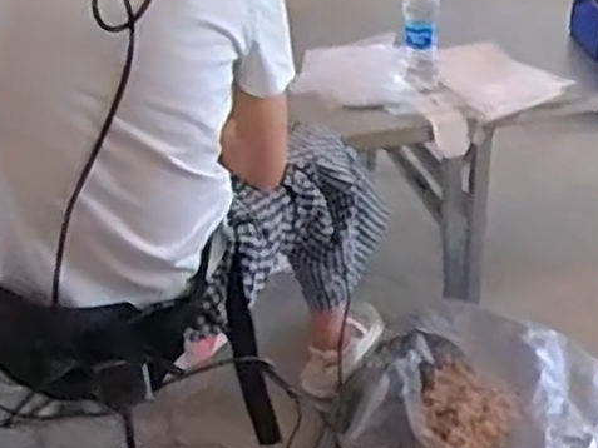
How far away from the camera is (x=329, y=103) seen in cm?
161.8

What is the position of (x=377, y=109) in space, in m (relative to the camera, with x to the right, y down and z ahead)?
(0.141, -0.204, 1.607)

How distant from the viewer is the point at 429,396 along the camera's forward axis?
1504mm

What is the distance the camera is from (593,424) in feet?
4.447

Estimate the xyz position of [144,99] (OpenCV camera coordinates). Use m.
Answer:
(-0.156, -0.127, 0.927)

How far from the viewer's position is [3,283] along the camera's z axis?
995 millimetres

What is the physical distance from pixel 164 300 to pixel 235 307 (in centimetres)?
10.5

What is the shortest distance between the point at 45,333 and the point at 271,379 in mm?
290

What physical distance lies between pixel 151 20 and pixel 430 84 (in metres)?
0.800

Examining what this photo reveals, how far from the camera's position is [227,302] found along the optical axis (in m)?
1.087

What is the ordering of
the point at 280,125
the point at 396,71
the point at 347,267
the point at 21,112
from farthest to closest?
the point at 396,71 > the point at 347,267 > the point at 280,125 > the point at 21,112

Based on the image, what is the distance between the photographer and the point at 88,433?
1.425m

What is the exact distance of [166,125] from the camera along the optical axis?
3.113ft

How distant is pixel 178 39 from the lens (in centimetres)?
92.6

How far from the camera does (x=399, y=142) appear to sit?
1652mm

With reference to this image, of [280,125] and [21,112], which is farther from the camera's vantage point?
[280,125]

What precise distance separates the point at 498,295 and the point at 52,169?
104.8 centimetres

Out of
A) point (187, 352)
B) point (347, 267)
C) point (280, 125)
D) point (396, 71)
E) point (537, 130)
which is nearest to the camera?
point (187, 352)

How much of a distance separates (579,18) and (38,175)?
1261mm

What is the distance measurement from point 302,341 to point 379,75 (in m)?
0.498

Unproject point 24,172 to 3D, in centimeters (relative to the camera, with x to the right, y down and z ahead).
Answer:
(-27.7, -5.3, 93.4)

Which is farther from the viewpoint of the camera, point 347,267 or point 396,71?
point 396,71

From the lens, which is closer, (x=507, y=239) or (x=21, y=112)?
(x=21, y=112)
